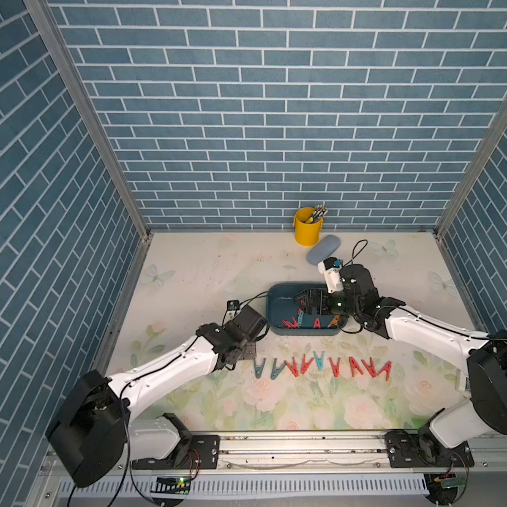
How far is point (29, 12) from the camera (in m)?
0.700
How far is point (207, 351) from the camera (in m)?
0.560
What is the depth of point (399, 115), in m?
0.917
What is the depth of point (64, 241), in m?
0.805
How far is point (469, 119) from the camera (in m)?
0.930
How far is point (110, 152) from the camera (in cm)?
97.9
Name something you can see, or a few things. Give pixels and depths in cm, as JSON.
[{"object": "aluminium base rail", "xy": [347, 454], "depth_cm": 76.6}, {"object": "pens in bucket", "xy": [320, 211], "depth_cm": 105.7}, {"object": "red clothespin pile in box", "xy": [317, 323], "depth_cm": 96.1}, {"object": "yellow metal bucket", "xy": [307, 234], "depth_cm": 117.0}]
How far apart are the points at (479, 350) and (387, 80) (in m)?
0.718
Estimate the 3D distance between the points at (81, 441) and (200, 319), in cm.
57.1
